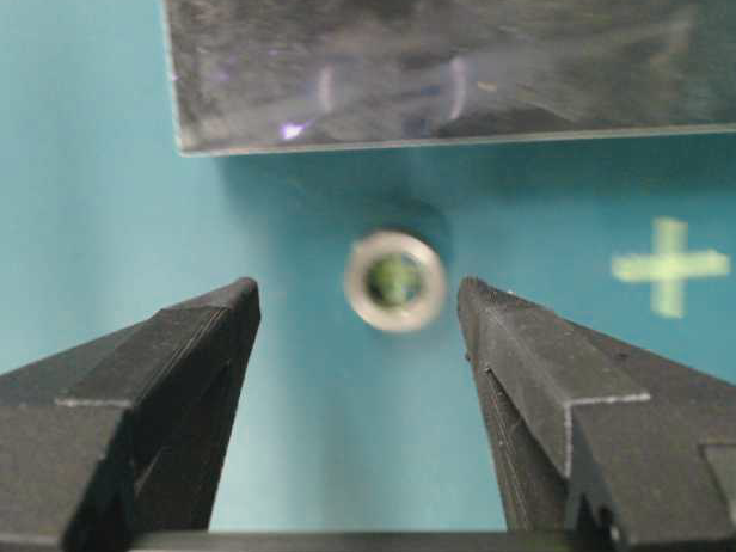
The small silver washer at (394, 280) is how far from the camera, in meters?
0.205 m.
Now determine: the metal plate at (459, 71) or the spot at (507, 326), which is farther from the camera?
the metal plate at (459, 71)
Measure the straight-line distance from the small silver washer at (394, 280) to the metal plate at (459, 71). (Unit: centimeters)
It's about 6.0 cm.
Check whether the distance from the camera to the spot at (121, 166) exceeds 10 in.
no
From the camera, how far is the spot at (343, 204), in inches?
Its depth is about 7.9 in.
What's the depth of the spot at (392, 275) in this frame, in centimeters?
20.5 cm or so.
